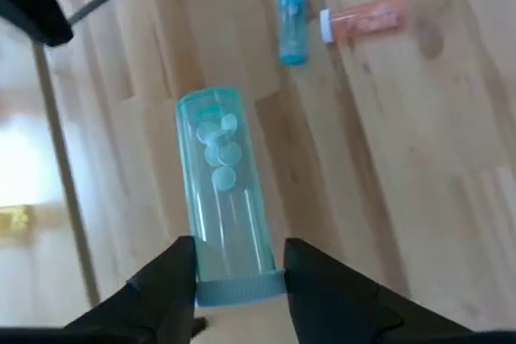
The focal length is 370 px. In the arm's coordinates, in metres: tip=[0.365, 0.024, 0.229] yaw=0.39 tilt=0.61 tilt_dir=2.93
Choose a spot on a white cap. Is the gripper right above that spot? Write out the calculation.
White cap: pixel (325, 23)
Going straight down, the gripper lands at: (246, 256)
Offset right in the image ≈ -0.026 m, ignoring height (the point only appears right of the landing spot because of the viewpoint)
Offset up in the image ≈ 0.152 m
Image right, in the arm's axes = (cos(yaw), sin(yaw)) = (cos(0.39), sin(0.39)) = (0.925, 0.380)
Image up, in the arm's axes = (-sin(yaw), cos(yaw)) = (-0.380, 0.925)
Move = offset right × image right + offset up × image up = -0.026 × (0.925, 0.380) + 0.152 × (-0.380, 0.925) = (-0.082, 0.131) m
New position = tip + move = (0.365, 0.024) + (-0.082, 0.131) = (0.283, 0.155) m
Distance to move = √((-0.082)² + 0.131²) = 0.155 m
Lined up (within 0.02 m)? 0.155 ≥ 0.02, so no
